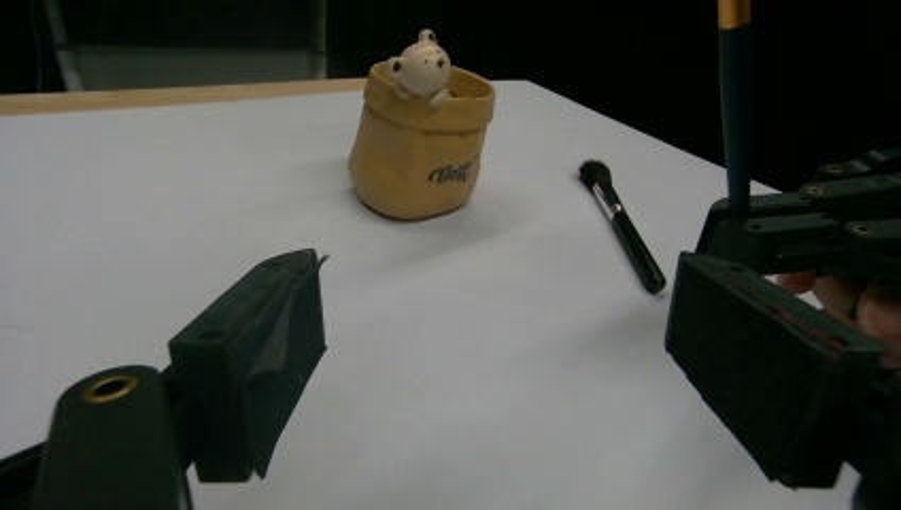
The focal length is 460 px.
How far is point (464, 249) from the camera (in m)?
0.27
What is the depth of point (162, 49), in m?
1.41
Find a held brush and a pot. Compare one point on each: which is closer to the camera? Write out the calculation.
Held brush: pixel (734, 105), depth ≈ 13.6 cm
Pot: pixel (419, 145), depth ≈ 25.6 cm
Compare the depths: 13.6 < 25.6
Answer: held brush
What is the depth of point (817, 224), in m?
0.16
